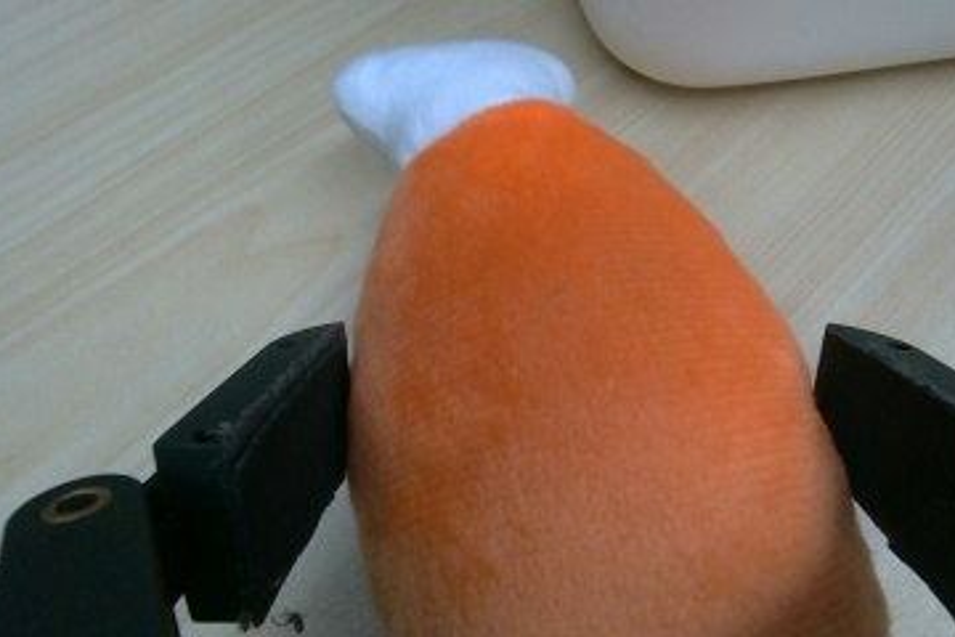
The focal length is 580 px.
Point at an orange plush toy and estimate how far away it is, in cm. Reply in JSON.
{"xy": [598, 481], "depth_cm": 6.9}
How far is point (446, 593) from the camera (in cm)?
7.0
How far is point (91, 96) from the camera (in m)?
0.162
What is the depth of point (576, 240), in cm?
8.2
